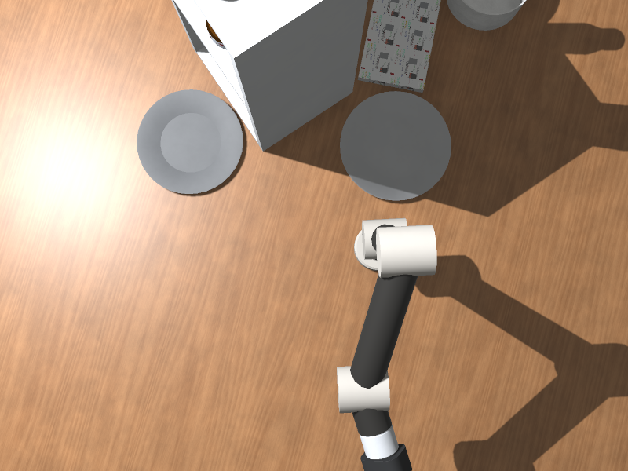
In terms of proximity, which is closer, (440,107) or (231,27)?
(231,27)

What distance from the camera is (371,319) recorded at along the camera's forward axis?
3.940 ft

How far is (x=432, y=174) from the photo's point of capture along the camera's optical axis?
1678 millimetres

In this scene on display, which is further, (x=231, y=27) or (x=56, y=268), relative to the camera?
(x=56, y=268)

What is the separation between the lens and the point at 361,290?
1669mm

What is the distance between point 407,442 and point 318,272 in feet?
1.29

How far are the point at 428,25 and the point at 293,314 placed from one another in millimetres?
676

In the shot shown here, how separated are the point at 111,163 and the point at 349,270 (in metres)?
0.55

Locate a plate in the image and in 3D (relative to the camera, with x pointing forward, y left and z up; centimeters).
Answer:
[395,145], at (169.6, -17.2, 19.0)

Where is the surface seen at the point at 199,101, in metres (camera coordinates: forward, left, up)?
(1.699, 0.242, 0.284)

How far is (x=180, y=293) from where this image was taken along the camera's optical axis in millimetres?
1669

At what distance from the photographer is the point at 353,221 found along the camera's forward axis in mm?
1683

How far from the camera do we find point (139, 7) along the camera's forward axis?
173.2cm

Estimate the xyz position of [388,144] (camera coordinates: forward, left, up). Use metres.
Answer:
(1.696, -0.159, 0.194)

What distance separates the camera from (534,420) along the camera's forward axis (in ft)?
5.38

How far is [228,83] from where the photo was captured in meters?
1.70

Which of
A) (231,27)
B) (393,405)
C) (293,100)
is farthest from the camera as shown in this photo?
(393,405)

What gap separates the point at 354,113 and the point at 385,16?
0.22 meters
